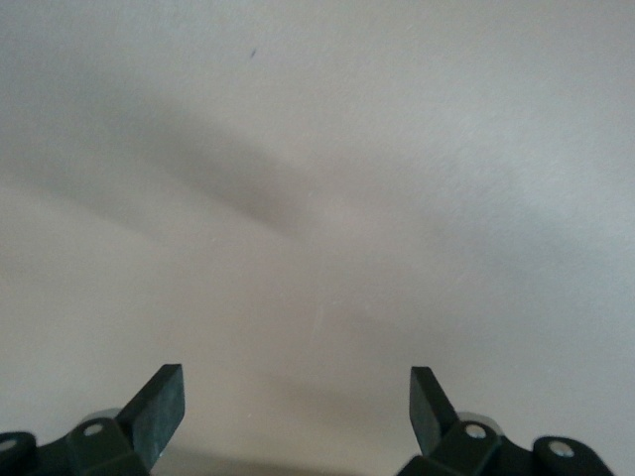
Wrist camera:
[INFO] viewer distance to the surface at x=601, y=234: 26.6cm
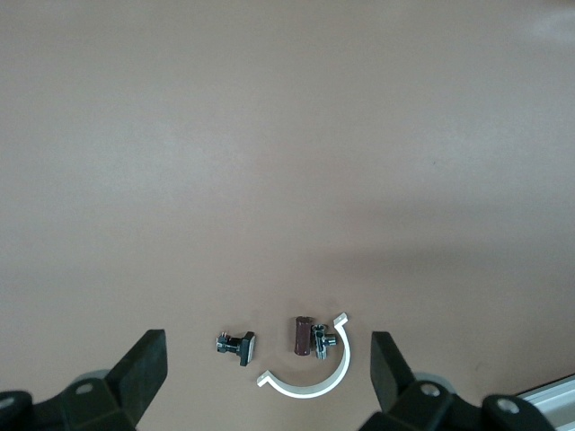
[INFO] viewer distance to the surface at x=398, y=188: 59.8cm
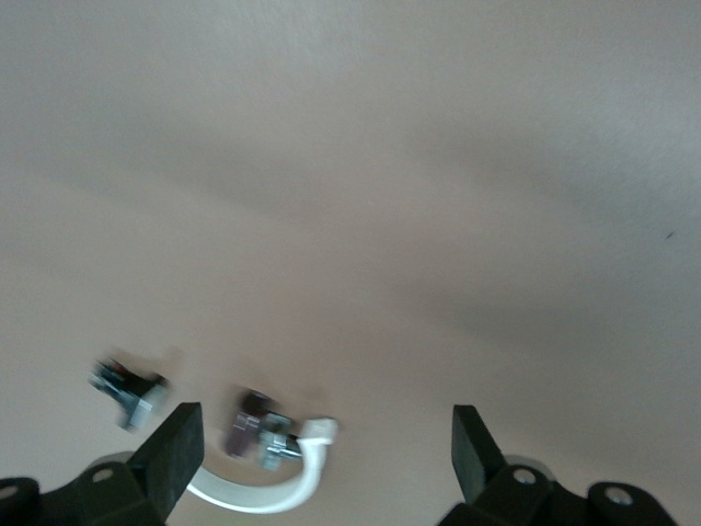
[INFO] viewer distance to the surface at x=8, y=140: 32.4cm
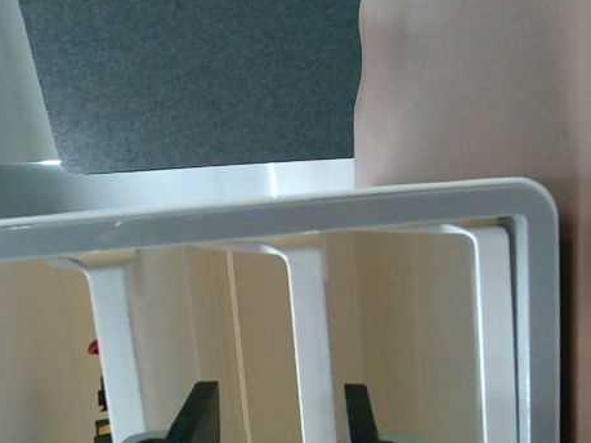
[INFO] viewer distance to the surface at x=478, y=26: 23.6cm
